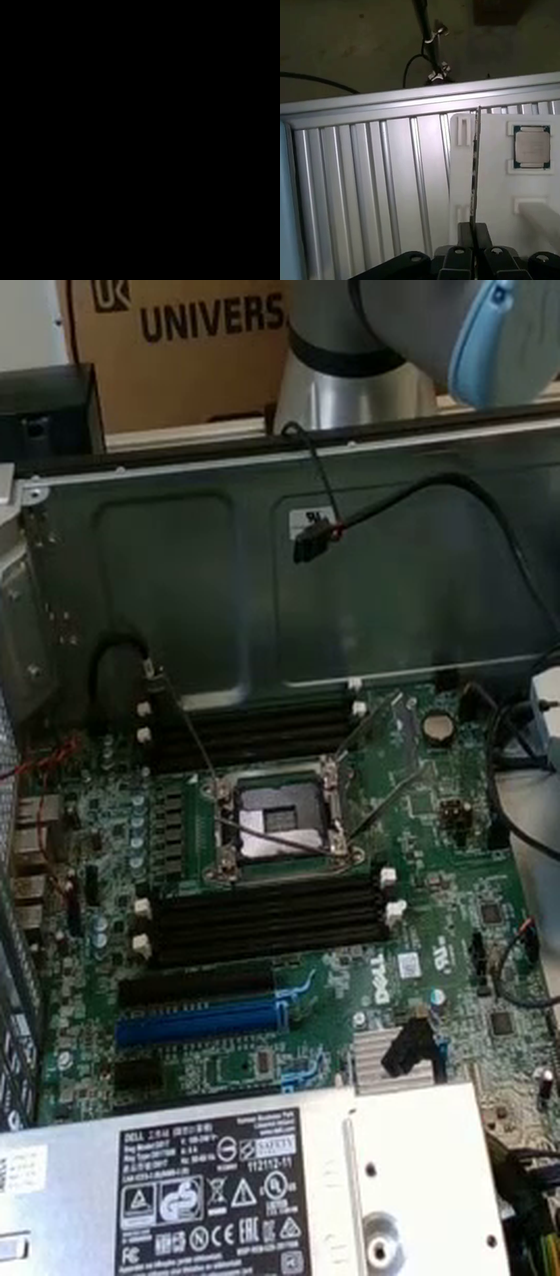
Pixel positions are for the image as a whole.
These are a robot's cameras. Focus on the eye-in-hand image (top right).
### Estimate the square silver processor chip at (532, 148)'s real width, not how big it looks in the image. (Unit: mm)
Around 44 millimetres

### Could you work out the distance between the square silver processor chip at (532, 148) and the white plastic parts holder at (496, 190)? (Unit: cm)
Around 6.9 centimetres

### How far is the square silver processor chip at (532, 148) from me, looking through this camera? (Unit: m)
Around 0.316 metres

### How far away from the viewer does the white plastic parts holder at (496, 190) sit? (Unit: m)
Around 0.327 metres

